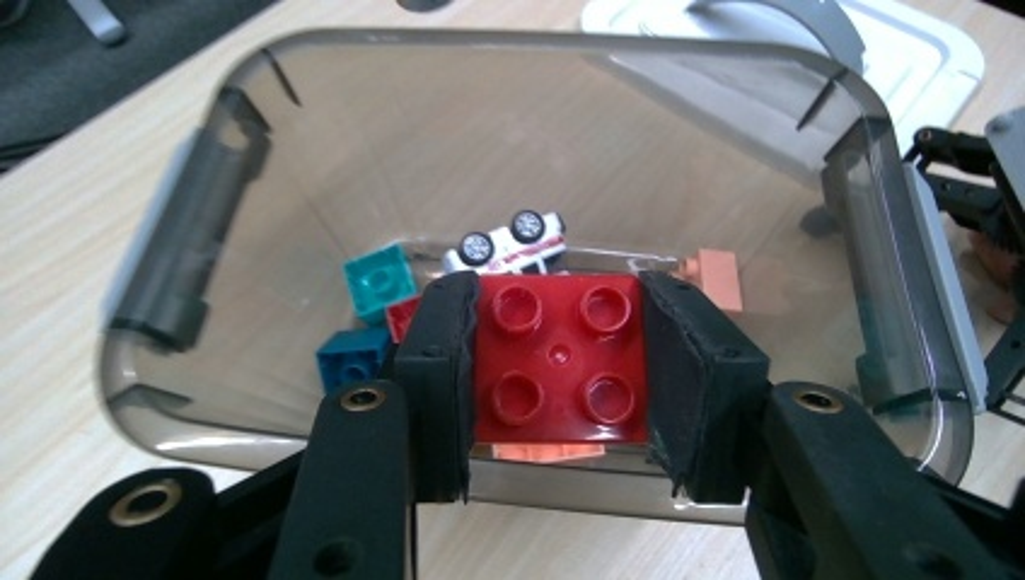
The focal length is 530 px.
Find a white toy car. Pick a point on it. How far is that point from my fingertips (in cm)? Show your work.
Where the fingertips would meet: at (556, 325), depth ≈ 11.4 cm
White toy car: at (511, 250), depth ≈ 25.6 cm
Forward = object depth - fingertip depth = 25.6 - 11.4 = 14.2 cm
Right of the fingertips ≈ -1.0 cm
Down from the fingertips ≈ -2.7 cm
Total distance = √(forward² + right² + down²) = √(14.2² + (-1.0)² + (-2.7)²) = 14.5 cm
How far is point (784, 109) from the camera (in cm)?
19.7
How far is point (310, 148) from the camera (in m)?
0.233
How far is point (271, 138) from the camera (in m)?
0.213
